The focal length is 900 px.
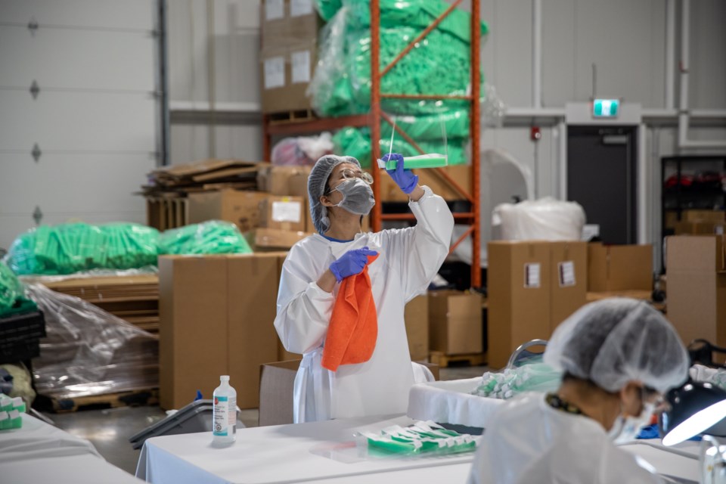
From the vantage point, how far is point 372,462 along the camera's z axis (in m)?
2.54

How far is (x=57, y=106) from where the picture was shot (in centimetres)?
916

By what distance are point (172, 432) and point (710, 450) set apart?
2.26 metres

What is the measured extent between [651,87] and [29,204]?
793 centimetres

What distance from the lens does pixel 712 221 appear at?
1046 centimetres

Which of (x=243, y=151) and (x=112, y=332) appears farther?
(x=243, y=151)

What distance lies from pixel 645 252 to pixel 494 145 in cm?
312

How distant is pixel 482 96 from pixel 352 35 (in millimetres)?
1387

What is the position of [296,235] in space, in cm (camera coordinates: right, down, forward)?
(-52, -5, 698)

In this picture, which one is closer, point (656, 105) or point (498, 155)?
point (498, 155)

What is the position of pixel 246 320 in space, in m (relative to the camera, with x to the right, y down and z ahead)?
(-0.79, 0.53, 6.14)

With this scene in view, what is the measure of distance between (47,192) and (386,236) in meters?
6.53

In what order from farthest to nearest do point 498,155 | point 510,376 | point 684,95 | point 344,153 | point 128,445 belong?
point 684,95
point 498,155
point 344,153
point 128,445
point 510,376

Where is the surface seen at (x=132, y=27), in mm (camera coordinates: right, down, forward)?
(-2410, -2244, 9461)

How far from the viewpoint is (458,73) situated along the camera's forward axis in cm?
829

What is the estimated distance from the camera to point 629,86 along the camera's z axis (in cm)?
1188

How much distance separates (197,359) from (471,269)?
11.6 feet

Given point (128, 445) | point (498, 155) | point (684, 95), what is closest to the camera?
point (128, 445)

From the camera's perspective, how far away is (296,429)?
2988 millimetres

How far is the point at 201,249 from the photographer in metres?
6.39

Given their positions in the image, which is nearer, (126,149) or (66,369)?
(66,369)

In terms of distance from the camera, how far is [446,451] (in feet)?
8.59

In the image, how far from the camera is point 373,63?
25.6ft
